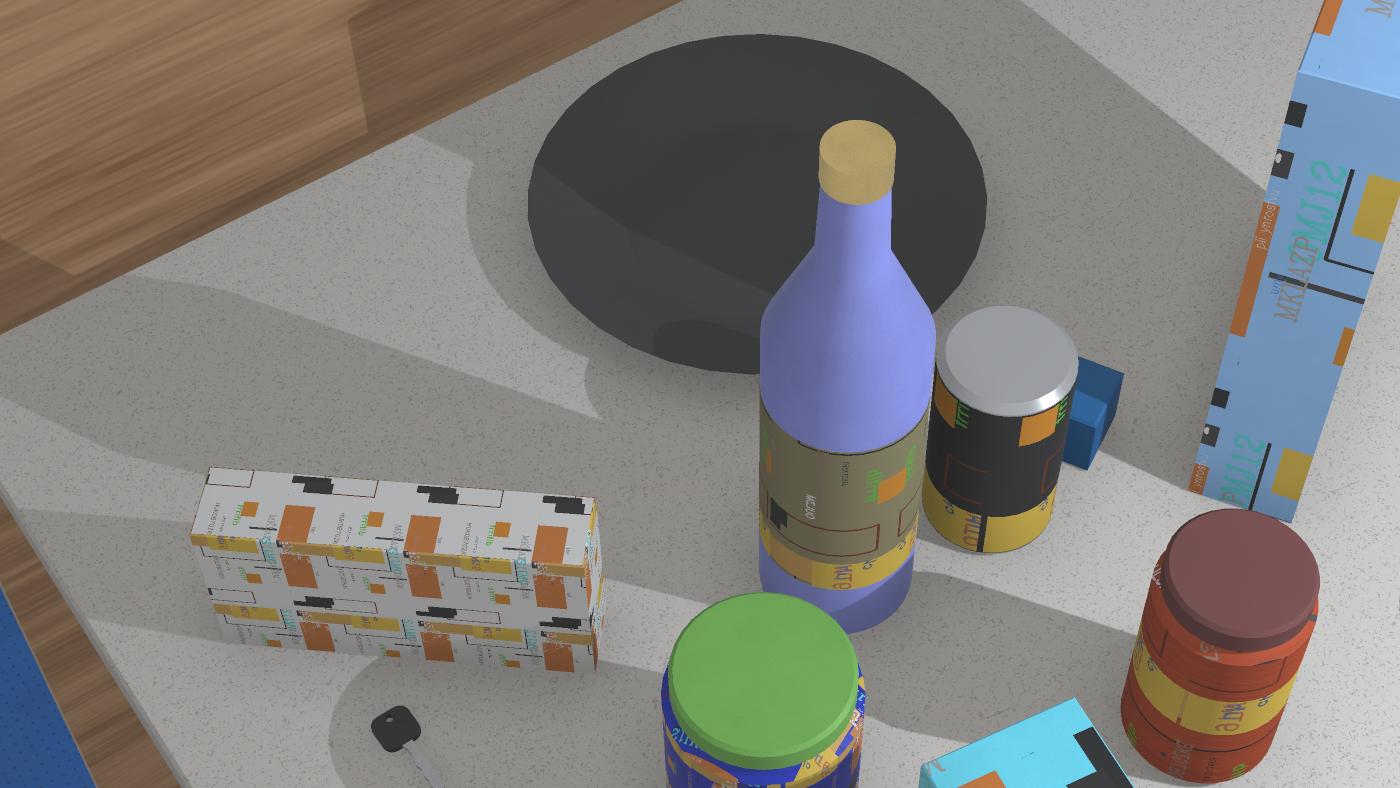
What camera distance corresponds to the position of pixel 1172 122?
1.321m

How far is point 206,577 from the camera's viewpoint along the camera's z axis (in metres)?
1.071

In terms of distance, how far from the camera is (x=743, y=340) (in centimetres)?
121.4

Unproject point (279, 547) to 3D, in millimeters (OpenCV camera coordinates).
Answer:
(-191, 70, 1043)

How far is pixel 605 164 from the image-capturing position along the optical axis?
1294mm

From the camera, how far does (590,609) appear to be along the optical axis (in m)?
1.064

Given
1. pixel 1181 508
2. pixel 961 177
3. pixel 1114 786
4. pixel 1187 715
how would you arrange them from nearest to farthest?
pixel 1114 786
pixel 1187 715
pixel 1181 508
pixel 961 177

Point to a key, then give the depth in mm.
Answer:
[404,738], 1080 mm

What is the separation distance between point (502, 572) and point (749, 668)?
127 mm

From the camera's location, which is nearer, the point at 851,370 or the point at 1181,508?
the point at 851,370

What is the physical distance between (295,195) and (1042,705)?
515mm

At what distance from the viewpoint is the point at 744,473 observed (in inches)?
46.23

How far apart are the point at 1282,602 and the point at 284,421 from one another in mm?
524

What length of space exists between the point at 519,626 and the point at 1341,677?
393 mm

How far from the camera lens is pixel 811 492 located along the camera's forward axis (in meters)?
1.025

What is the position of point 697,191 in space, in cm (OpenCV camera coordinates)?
(-0.1, -11.4, 128.9)

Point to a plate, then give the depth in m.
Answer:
(733, 189), 1.289 m

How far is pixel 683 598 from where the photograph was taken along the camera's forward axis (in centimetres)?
112.9

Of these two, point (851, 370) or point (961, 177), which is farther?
point (961, 177)
